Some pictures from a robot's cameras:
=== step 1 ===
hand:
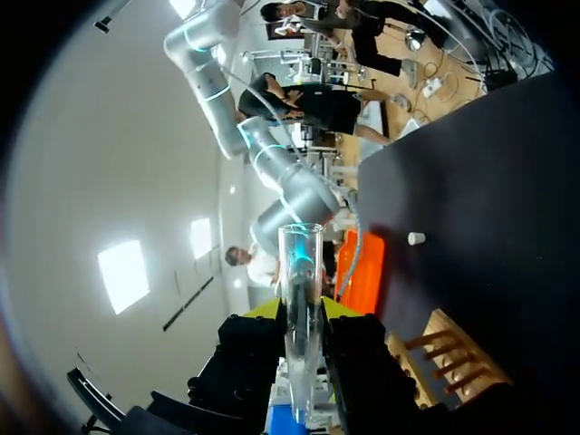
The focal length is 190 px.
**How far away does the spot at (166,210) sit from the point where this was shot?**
The z-distance from the camera to the spot at (166,210) is 204 centimetres.

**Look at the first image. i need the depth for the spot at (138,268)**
The z-distance from the camera to the spot at (138,268) is 139 centimetres.

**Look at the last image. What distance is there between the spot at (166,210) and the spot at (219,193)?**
Between the spot at (166,210) and the spot at (219,193), the distance is 170 centimetres.

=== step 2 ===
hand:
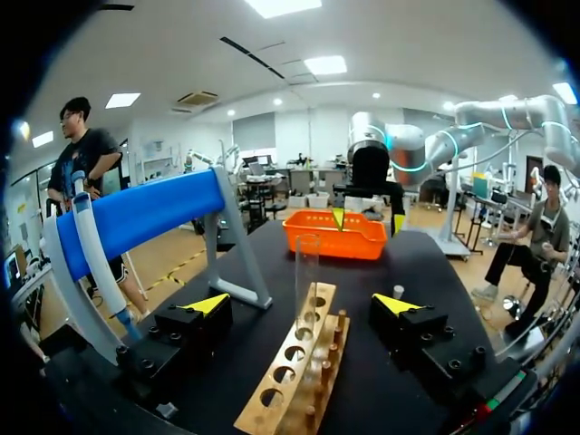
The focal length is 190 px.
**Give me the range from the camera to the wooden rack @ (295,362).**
Looking through the camera, the wooden rack @ (295,362) is about 16 centimetres away.

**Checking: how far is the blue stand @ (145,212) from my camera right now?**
The distance between the camera and the blue stand @ (145,212) comes out to 18 centimetres.

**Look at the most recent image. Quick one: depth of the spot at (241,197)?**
The range from the camera to the spot at (241,197) is 328 centimetres.

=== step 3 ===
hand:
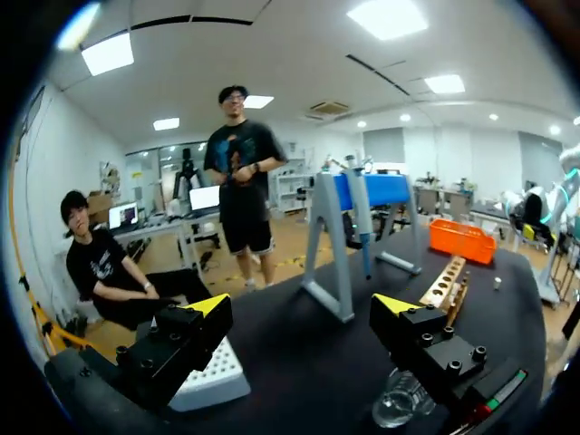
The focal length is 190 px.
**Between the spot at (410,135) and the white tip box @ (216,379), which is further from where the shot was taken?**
From the camera's viewpoint, the farther of the white tip box @ (216,379) and the spot at (410,135) is the spot at (410,135).

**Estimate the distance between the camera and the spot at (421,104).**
The photo places the spot at (421,104) at a depth of 272 centimetres.

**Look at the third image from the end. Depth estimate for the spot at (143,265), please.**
The spot at (143,265) is at a depth of 157 centimetres.

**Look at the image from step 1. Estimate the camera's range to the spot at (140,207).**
The range from the camera to the spot at (140,207) is 155 centimetres.

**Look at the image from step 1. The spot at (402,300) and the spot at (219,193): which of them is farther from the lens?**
Of the spot at (402,300) and the spot at (219,193), the one farther from the camera is the spot at (219,193).

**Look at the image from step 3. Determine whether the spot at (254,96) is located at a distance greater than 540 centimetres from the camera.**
No.

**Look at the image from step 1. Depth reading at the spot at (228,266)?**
The distance between the camera and the spot at (228,266) comes out to 415 centimetres.

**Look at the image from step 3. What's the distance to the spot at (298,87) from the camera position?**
Along the camera's viewing axis, the spot at (298,87) is 273 centimetres out.

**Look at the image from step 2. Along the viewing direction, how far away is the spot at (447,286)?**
The spot at (447,286) is at a depth of 35 centimetres.

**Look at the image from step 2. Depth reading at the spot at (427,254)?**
By my estimate, the spot at (427,254) is 50 centimetres from the camera.

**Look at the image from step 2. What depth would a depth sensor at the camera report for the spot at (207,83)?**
Measured from the camera, the spot at (207,83) is 244 centimetres away.

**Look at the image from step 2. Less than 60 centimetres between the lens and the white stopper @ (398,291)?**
Yes.

